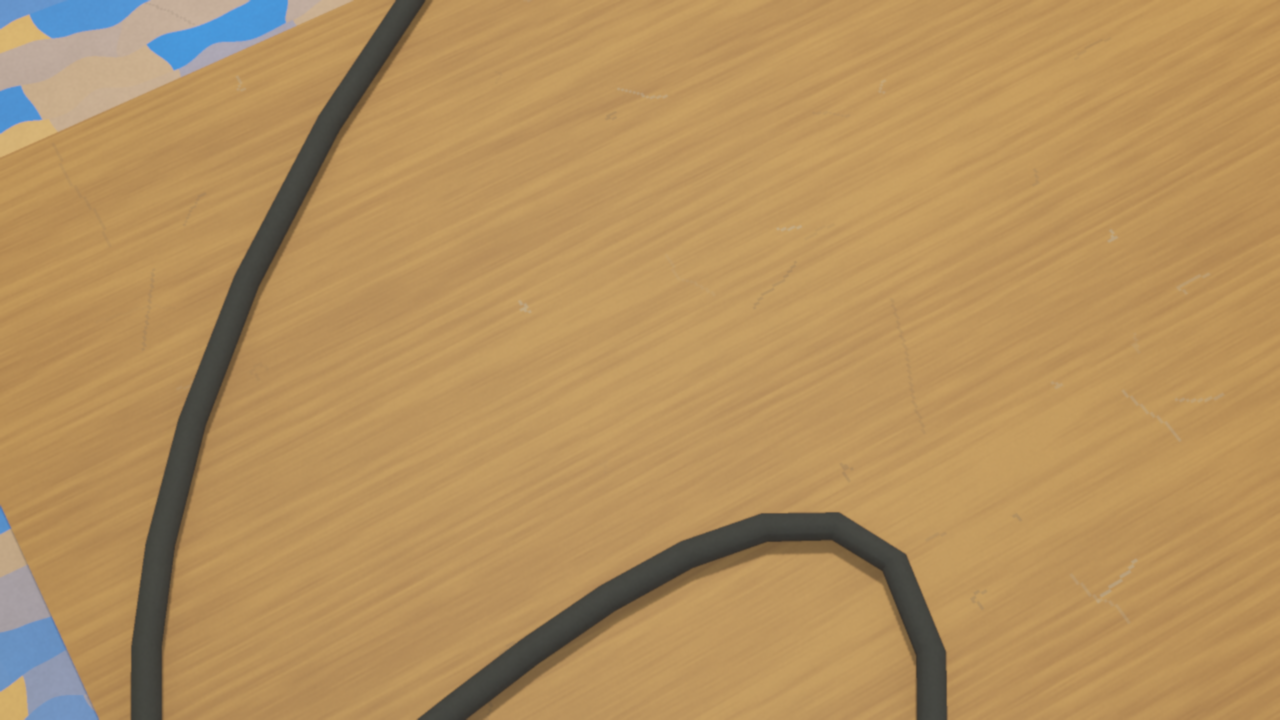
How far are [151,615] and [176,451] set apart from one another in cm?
3.0

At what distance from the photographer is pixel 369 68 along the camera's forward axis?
1.193 feet

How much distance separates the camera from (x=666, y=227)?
0.352 metres

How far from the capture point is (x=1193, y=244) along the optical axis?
0.351 metres

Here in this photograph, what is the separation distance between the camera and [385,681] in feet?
1.023

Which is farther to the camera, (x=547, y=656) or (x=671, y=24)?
(x=671, y=24)

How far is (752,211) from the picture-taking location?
1.161ft

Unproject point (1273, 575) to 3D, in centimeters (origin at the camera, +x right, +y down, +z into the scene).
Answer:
(10.7, 3.6, 32.1)

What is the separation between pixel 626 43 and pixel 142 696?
155mm

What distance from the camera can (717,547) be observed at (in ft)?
1.043

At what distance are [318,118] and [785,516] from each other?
4.65 inches

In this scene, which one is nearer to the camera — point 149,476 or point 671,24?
point 149,476

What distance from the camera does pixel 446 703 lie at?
1.002ft

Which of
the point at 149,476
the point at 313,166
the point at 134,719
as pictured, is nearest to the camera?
the point at 134,719

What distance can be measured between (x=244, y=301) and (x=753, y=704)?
0.116 meters

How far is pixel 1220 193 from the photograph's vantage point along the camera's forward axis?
35.6 cm

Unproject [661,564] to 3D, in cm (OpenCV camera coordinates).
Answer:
(0.4, 3.4, 31.6)

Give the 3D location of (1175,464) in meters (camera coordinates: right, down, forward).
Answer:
(0.093, 0.018, 0.330)

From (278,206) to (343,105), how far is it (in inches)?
0.98

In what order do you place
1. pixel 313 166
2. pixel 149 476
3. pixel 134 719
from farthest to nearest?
pixel 313 166 → pixel 149 476 → pixel 134 719

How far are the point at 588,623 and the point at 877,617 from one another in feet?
0.159

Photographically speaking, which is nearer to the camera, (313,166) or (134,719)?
(134,719)

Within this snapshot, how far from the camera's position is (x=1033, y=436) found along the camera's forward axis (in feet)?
1.091
